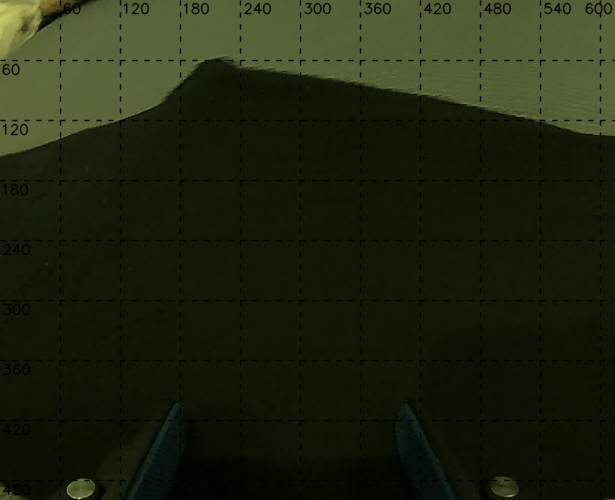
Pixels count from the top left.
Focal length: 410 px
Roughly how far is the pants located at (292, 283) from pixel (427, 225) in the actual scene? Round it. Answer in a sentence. The distance of the pants located at (292, 283) from pixel (427, 225) is about 5 cm.
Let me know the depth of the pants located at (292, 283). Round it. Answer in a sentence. In camera coordinates, the pants located at (292, 283) have a depth of 14 cm.
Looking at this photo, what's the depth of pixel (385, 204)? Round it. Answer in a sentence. Relative to the camera, pixel (385, 204) sits at a depth of 15 cm.
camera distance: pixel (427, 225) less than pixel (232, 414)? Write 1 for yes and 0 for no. 0
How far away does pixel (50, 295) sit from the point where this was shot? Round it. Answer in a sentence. Pixel (50, 295) has a depth from the camera of 16 cm.
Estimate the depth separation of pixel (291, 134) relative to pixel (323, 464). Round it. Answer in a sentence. Along the depth axis, pixel (291, 134) lies beyond pixel (323, 464) by 8 cm.
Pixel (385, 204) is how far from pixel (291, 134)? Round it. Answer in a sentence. Going straight from pixel (291, 134) to pixel (385, 204) covers 6 cm.
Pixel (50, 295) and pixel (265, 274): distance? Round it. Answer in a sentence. The actual distance between pixel (50, 295) and pixel (265, 274) is close to 10 cm.
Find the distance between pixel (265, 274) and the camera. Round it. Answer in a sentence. From where the picture was taken, pixel (265, 274) is about 14 cm away.
